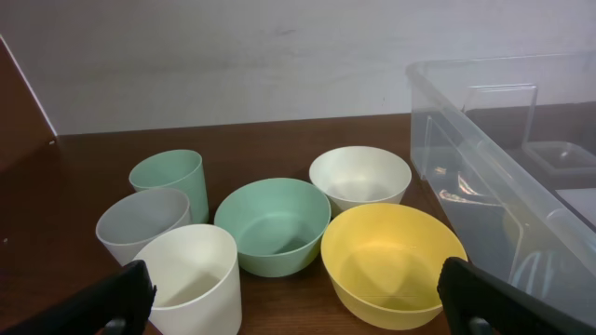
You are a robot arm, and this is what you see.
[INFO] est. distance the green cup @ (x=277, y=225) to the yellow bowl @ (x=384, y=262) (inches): 4.9
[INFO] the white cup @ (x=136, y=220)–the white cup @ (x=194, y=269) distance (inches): 3.2
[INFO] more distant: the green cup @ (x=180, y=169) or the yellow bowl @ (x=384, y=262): green cup
